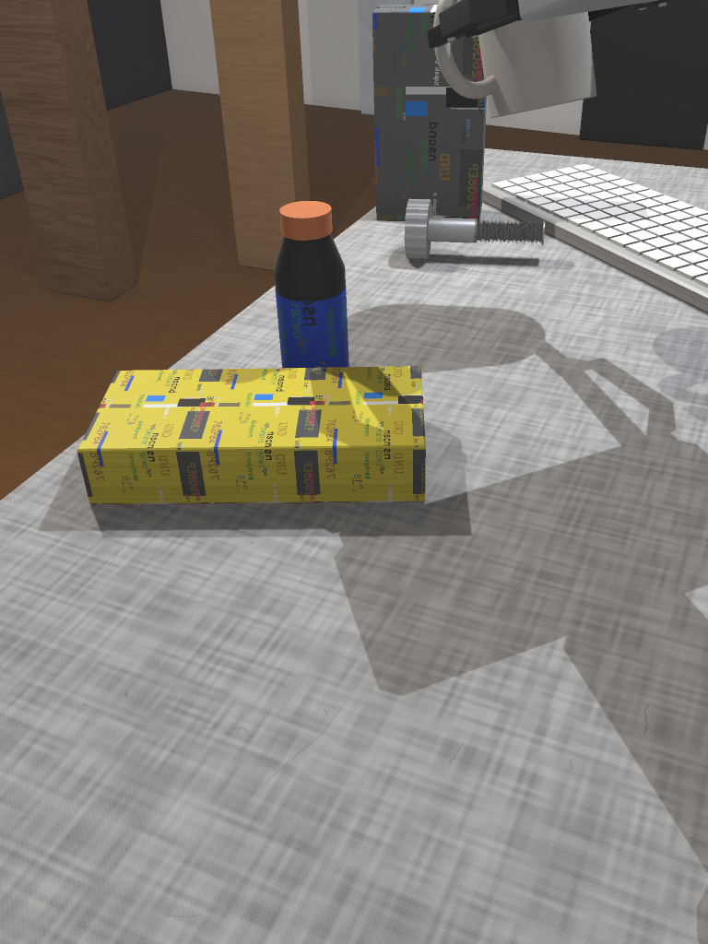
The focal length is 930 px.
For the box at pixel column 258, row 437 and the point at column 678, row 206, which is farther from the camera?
point at column 678, row 206
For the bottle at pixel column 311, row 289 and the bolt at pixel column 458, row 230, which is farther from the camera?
bolt
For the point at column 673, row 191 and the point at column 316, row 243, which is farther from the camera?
point at column 673, row 191
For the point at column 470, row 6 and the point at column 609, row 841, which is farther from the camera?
point at column 470, row 6
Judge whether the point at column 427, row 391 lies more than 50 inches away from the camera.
no
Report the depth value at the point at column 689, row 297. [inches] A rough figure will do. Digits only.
27
